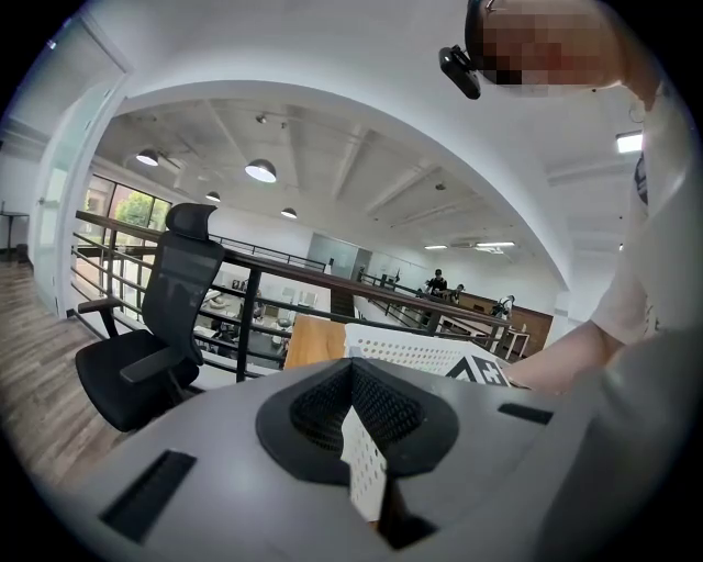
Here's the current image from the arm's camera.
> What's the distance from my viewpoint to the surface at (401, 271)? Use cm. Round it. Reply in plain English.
I'd say 657 cm.
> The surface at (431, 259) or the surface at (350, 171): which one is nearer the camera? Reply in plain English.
Should be the surface at (350, 171).
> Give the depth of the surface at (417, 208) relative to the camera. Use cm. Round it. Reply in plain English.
I'd estimate 448 cm.
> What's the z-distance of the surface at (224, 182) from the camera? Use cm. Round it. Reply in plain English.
It's roughly 485 cm from the lens.
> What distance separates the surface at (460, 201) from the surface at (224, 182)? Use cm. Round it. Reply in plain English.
The distance is about 771 cm.
